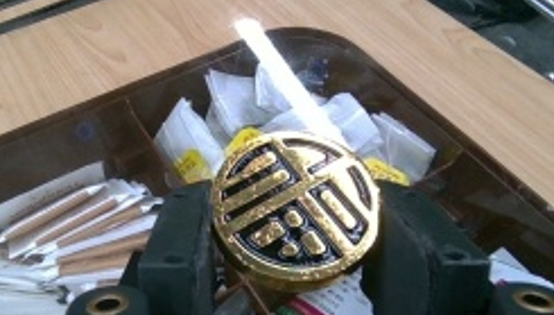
Tell me how far into the scene the knob at (295,209) sits, measured from the camera.

9.3 cm

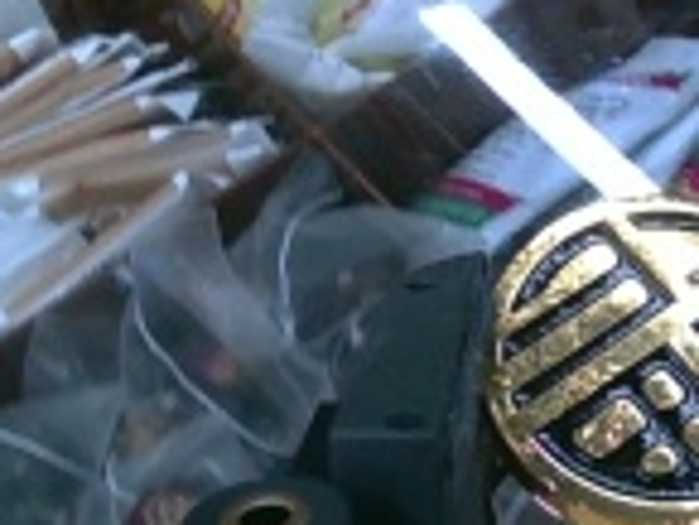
Tell me how far into the scene the spot at pixel (532,310) sits, measured from the camera.

8.9 cm

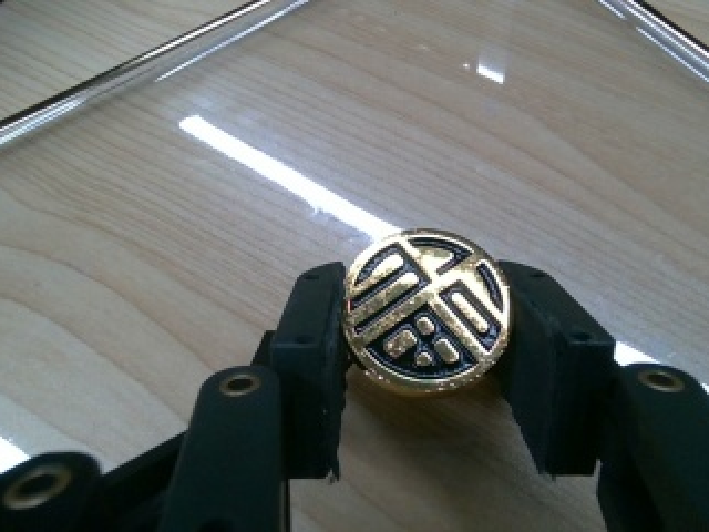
Tell me how far into the scene the spot at pixel (145,488) sits, measured from the camera.

6.2 cm

